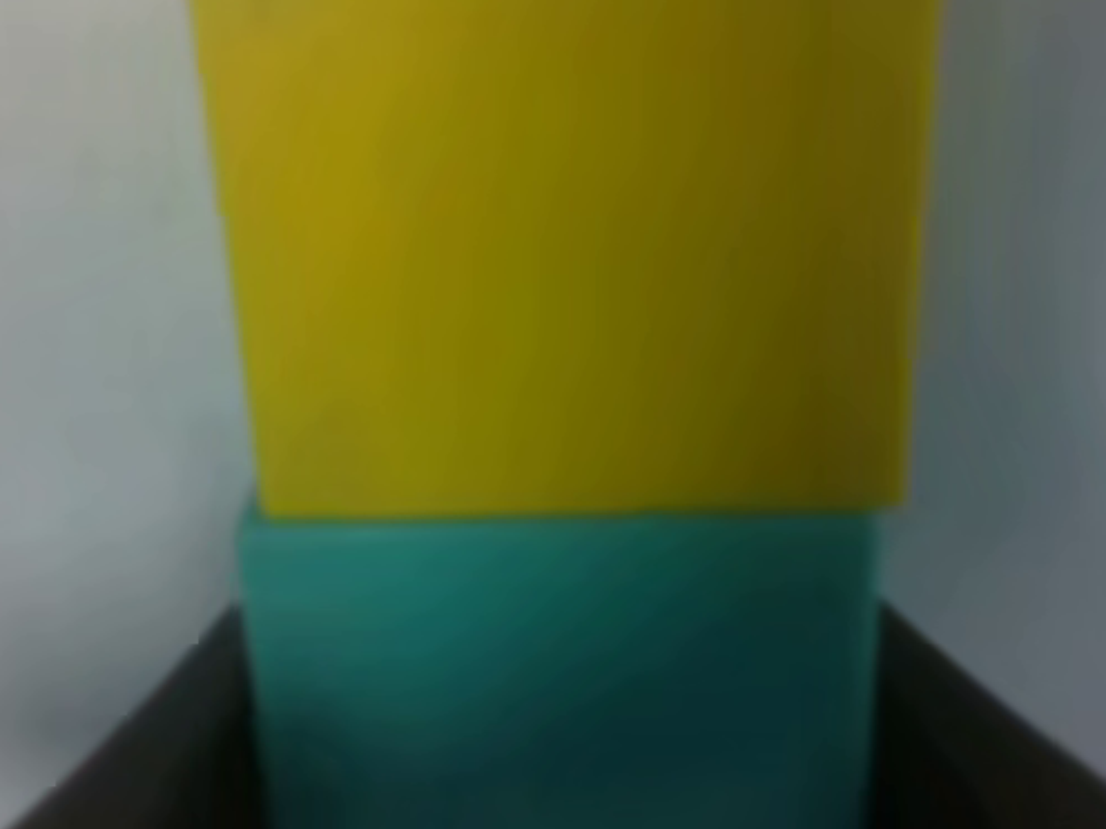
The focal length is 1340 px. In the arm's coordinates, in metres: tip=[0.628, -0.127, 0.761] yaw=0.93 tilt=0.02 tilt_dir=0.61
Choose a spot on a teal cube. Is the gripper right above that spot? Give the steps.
Teal cube: pixel (563, 683)
Spot straight below the gripper: (530, 675)
Error right in the image: about 0.001 m
Error up in the image: about 0.016 m
Image right, in the arm's axes = (cos(yaw), sin(yaw)) = (cos(0.93), sin(0.93)) = (0.598, 0.802)
Image up, in the arm's axes = (-sin(yaw), cos(yaw)) = (-0.802, 0.598)
Move = error right * image right + error up * image up = 0.001 * (0.598, 0.802) + 0.016 * (-0.802, 0.598) = (-0.012, 0.010) m
Goal = tip + move = (0.628, -0.127) + (-0.012, 0.010) = (0.616, -0.117) m
Distance to move = sqrt((-0.012)^2 + 0.010^2) = 0.016 m
Lined up (within 0.02 m)? 0.016 < 0.02, so yes
